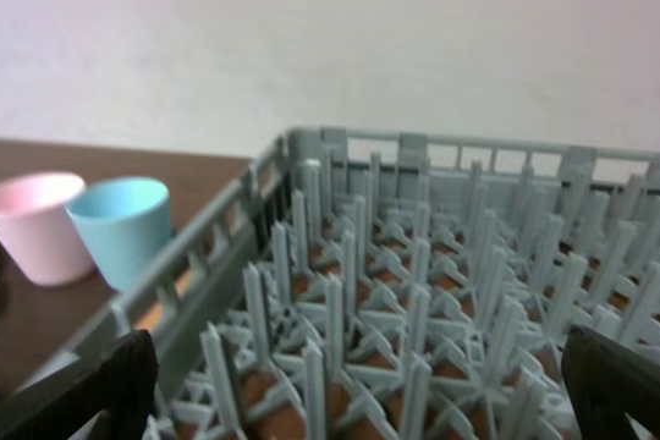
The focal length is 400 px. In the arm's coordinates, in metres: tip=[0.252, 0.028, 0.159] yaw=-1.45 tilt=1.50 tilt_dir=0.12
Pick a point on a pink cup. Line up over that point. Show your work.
Pink cup: at (25, 196)
Going straight down, the gripper lands: below the picture
Offset right in the picture ≈ -0.307 m
Offset up in the picture ≈ 0.253 m
Picture right, in the arm's axes = (cos(yaw), sin(yaw)) = (cos(-1.45), sin(-1.45)) = (0.121, -0.993)
Picture up, in the arm's axes = (-sin(yaw), cos(yaw)) = (0.993, 0.121)
Move = offset right × picture right + offset up × picture up = -0.307 × (0.121, -0.993) + 0.253 × (0.993, 0.121) = (0.214, 0.335) m
Target = tip + move = (0.252, 0.028) + (0.214, 0.335) = (0.466, 0.363) m
Distance to move = √(0.214² + 0.335²) = 0.398 m
Lined up before the move (within 0.02 m)? 0.398 ≥ 0.02, so no
